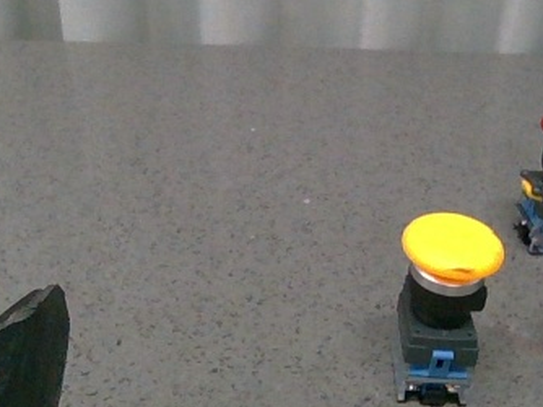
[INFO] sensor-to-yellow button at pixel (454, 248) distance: 24.6 centimetres.
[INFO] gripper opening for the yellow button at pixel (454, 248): 3.7 centimetres.
